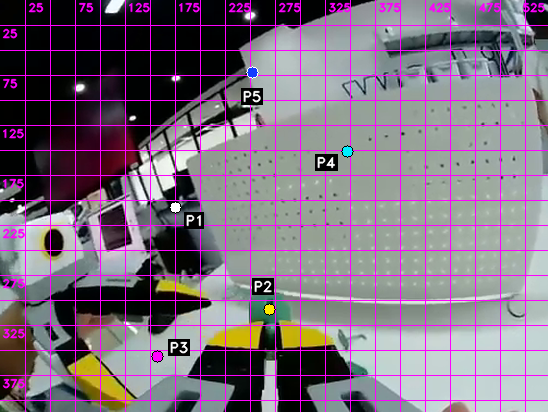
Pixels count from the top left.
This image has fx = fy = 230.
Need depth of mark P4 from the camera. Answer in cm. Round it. 33
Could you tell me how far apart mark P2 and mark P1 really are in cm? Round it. 291
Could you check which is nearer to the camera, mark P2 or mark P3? mark P2
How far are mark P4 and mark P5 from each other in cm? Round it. 282
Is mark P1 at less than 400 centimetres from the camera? Yes.
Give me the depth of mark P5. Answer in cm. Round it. 260
